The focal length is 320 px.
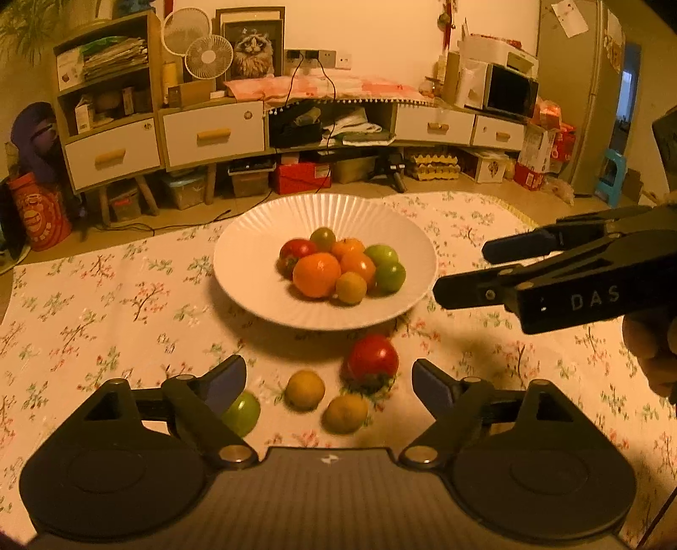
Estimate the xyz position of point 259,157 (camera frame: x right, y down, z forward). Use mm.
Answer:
(-270, -516, 1132)

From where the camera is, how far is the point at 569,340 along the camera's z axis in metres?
0.25

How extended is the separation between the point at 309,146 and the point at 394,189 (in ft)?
1.40

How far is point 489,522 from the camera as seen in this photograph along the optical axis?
0.123 feet

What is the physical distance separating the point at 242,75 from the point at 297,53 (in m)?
0.26

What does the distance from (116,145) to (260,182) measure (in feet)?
1.97

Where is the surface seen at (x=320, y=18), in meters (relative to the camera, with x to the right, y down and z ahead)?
(-0.035, -1.195, 1.007)

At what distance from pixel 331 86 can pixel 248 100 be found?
333mm

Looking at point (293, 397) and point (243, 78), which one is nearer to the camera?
point (293, 397)

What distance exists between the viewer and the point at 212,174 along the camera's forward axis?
1.10 metres

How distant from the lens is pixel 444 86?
3.979ft

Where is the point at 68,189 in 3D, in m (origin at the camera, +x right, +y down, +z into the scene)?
(-1.073, -0.412, 0.918)

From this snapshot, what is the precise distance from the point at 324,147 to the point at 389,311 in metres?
1.09

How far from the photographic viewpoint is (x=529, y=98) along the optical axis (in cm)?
125.8

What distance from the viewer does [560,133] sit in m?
1.33

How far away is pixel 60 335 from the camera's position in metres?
0.23

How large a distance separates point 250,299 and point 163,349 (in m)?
0.09

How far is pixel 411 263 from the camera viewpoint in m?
0.30

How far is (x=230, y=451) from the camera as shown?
6.1cm

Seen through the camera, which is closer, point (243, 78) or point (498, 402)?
point (498, 402)

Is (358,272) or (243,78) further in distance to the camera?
(243,78)

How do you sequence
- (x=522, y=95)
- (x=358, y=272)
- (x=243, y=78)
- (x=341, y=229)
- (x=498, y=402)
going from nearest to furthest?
(x=498, y=402) < (x=358, y=272) < (x=341, y=229) < (x=243, y=78) < (x=522, y=95)

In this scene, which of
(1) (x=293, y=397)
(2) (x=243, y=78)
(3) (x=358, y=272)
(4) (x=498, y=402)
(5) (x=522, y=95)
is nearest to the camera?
(4) (x=498, y=402)
